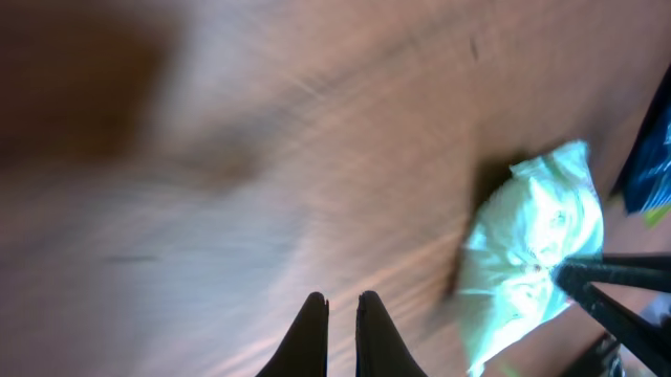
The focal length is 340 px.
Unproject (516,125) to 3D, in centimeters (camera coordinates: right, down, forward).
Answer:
(9.2, -3.3, 17.3)

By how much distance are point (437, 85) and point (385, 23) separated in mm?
36

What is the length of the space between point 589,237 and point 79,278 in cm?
23.9

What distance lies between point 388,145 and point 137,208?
0.089m

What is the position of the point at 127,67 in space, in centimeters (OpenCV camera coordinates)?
(-5.1, -3.0, 8.2)

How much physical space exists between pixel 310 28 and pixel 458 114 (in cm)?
7.8

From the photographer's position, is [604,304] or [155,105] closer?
[155,105]

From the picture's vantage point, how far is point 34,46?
0.239 feet

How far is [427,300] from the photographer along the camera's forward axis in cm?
19.7

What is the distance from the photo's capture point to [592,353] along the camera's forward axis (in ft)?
1.542

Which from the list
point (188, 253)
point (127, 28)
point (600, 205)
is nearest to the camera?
point (127, 28)

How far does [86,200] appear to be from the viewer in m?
0.089

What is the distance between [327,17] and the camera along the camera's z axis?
0.102m

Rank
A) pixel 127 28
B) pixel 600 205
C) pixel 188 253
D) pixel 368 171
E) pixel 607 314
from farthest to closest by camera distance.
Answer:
pixel 600 205 > pixel 607 314 > pixel 368 171 > pixel 188 253 > pixel 127 28

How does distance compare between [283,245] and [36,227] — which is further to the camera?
[283,245]

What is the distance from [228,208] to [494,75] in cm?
12.6

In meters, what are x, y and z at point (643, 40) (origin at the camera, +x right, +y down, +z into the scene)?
(0.186, -0.090, 0.204)

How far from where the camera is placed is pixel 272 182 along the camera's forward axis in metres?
0.115

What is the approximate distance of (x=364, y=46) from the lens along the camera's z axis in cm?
11.2

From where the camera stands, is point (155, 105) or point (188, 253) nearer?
point (155, 105)

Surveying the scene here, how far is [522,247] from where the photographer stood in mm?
179

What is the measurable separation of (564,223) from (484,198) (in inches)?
1.76

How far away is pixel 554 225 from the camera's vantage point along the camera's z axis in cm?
18.0
